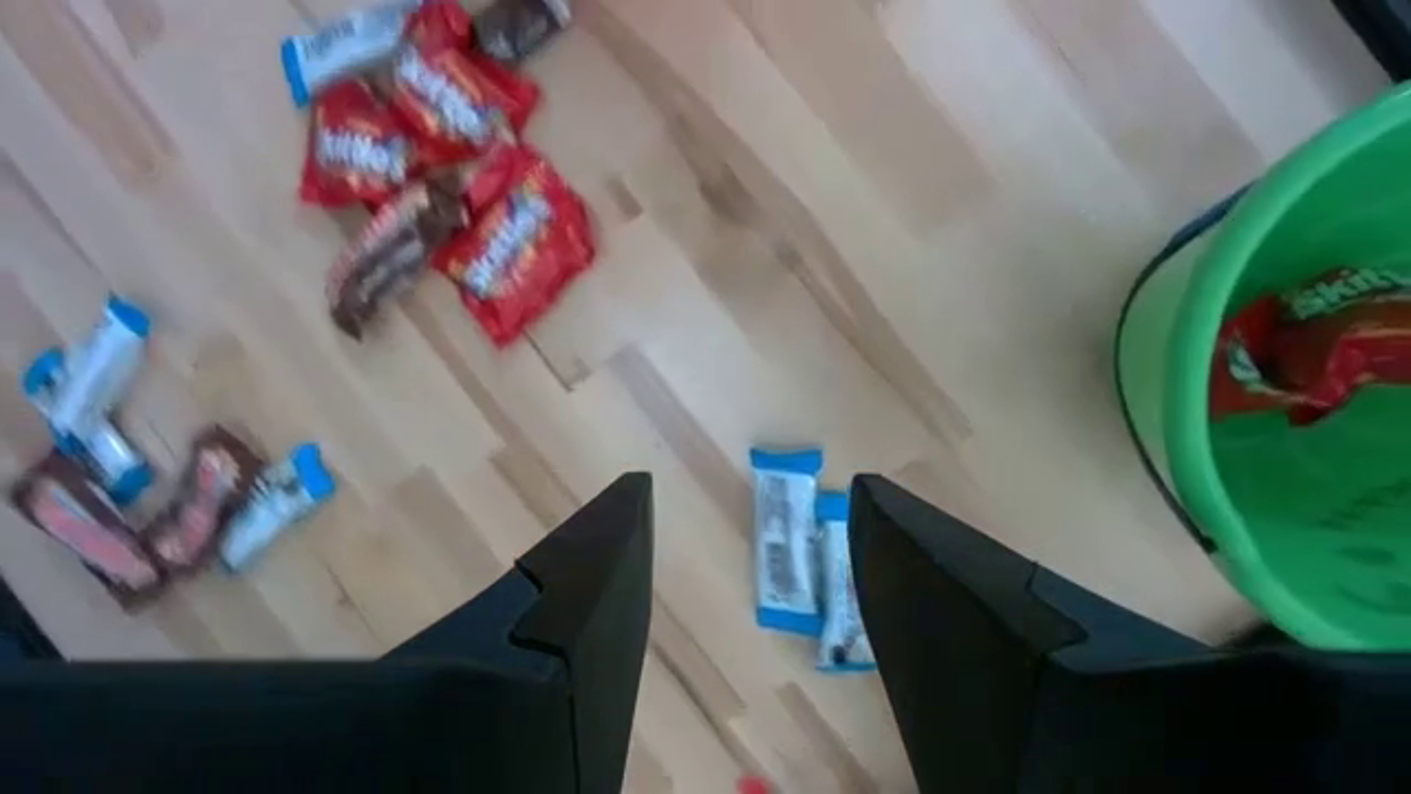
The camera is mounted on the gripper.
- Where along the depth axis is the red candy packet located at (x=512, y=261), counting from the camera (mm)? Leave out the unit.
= 349
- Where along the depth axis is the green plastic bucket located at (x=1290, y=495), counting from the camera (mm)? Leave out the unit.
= 290
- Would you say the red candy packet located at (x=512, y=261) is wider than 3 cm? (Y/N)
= Y
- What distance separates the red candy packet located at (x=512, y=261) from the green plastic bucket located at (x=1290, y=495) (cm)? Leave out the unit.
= 35.5
